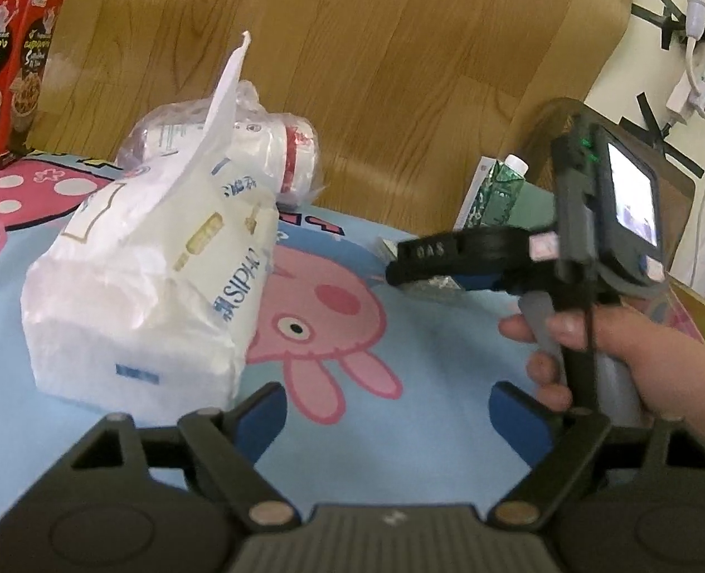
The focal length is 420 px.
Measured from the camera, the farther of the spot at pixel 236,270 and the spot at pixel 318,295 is the spot at pixel 318,295.
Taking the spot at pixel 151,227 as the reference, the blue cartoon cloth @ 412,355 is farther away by 0.12 meters.
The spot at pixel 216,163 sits 0.21 meters from the camera.
